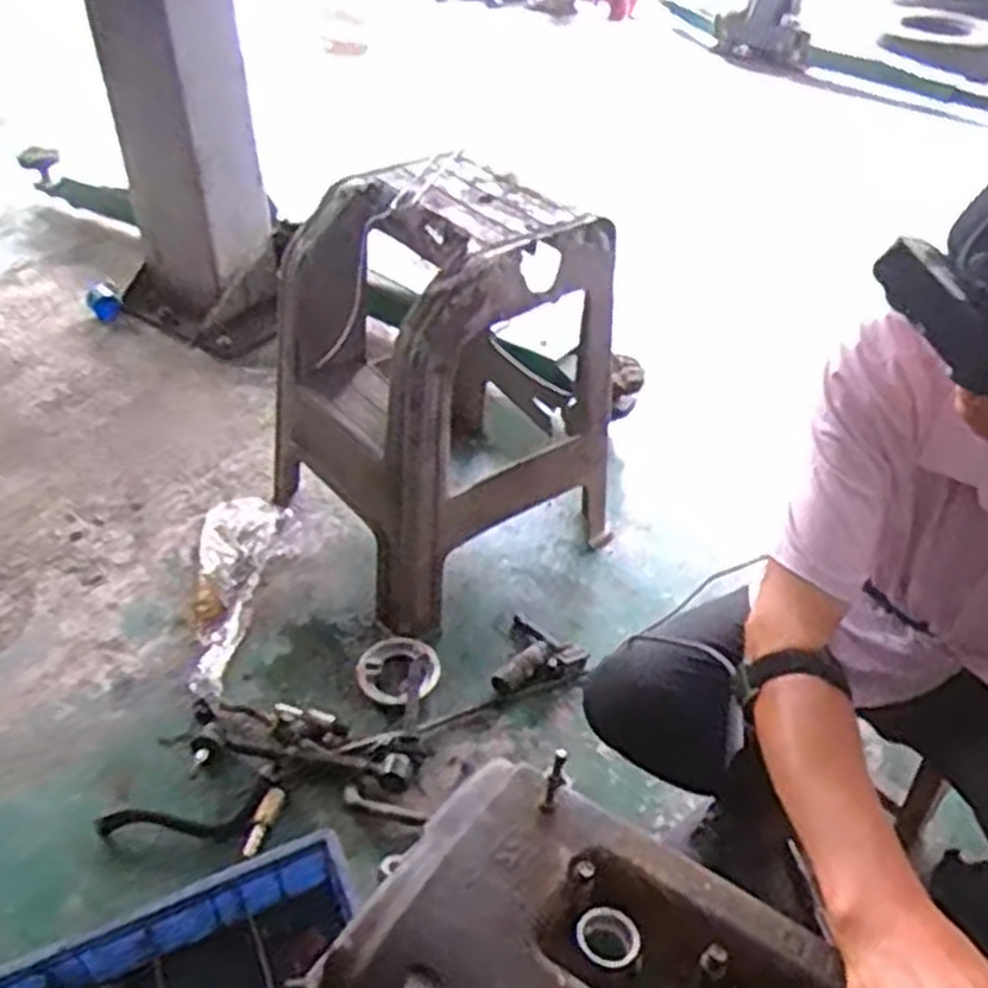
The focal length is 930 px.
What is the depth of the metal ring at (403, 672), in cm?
135.4
